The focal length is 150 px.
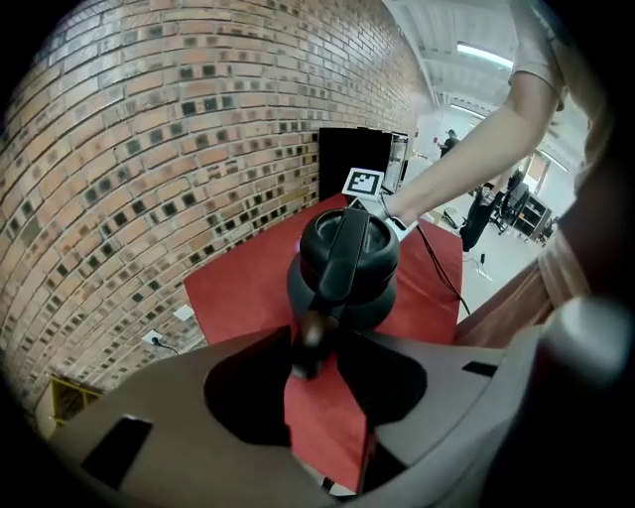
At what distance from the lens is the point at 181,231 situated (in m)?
0.47

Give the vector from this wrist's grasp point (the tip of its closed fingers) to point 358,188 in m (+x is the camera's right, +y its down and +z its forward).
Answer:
(0.072, -0.160, 0.136)

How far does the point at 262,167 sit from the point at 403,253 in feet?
2.17

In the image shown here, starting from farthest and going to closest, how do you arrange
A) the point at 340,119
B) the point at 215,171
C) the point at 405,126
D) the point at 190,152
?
the point at 405,126 > the point at 340,119 > the point at 215,171 > the point at 190,152

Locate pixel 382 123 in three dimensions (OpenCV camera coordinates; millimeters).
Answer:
(729, -1319, 1216)

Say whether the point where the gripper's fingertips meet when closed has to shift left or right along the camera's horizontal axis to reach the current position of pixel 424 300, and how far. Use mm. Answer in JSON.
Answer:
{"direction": "right", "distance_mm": 258}

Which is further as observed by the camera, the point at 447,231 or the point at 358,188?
the point at 447,231

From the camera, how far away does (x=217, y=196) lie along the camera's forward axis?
1.726 feet

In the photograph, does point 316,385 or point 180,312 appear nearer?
point 316,385

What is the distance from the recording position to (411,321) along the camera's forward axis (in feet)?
0.88

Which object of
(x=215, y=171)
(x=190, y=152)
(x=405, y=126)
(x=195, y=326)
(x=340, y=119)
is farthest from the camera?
(x=405, y=126)

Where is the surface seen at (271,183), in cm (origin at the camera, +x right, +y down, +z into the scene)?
(-20.5, -32.3, 68.8)

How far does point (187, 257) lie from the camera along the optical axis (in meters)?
0.53

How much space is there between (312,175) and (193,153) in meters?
0.65

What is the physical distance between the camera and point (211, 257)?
62.5 cm

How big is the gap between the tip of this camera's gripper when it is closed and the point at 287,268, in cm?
27.9

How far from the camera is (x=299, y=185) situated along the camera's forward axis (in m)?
0.83

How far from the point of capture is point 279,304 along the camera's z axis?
0.31 meters

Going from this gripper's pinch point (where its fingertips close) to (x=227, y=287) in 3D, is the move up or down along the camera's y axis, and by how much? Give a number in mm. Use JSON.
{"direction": "down", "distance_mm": 42}

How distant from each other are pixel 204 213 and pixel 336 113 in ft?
3.10

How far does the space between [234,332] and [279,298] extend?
0.12m

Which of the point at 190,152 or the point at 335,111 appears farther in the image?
the point at 335,111

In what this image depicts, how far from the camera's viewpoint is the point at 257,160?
576 mm

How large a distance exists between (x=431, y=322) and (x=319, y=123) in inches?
39.64

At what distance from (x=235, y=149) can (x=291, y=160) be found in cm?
30.0

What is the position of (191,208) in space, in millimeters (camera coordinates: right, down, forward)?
(-459, -151, 467)

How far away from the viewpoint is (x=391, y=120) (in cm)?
133.3
